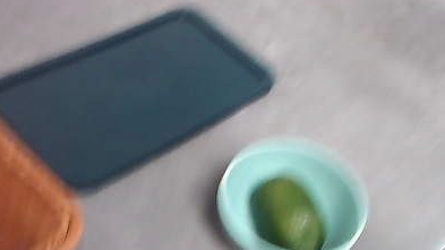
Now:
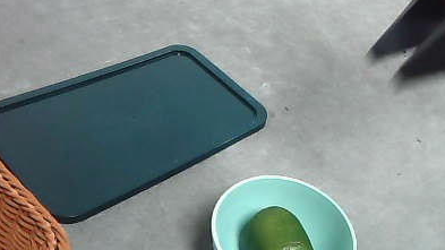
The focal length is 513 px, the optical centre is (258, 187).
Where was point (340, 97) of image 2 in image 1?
[348, 56]
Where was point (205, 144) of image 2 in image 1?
[212, 111]
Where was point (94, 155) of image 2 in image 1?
[102, 127]
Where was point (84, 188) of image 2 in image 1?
[94, 160]
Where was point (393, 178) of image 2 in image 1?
[402, 138]
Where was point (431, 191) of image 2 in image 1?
[441, 150]
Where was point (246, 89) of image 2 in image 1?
[251, 52]
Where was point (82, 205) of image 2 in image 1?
[93, 177]
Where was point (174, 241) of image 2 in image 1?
[185, 210]
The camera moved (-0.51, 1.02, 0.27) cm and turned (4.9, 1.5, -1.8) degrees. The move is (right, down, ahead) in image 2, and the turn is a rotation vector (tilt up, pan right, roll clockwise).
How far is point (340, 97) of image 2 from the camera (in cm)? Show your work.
Match in image 1: (348, 56)
Lens distortion: small
With the camera's turn undone = (348, 56) rotated by (-4.9, -1.5, 1.8) degrees = (336, 105)
Disparity in y = 105 - 97 = 8 px, too small to triangulate
Estimated depth ≈ 64.6 cm
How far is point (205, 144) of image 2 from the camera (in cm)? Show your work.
Match in image 1: (212, 111)
Lens distortion: small
With the camera's turn undone = (212, 111) rotated by (-4.9, -1.5, 1.8) degrees = (201, 154)
Disparity in y = 154 - 144 = 10 px
Pixels from centre = 154 - 187 = -33 px
Depth = (focal length * move down - pixels from centre * move ahead) / disparity = (513 * 1.02 - (-33) * 0.27) / 10 = (523.26 - (-8.91)) / 10 = 532.17 / 10 = 53.2 cm
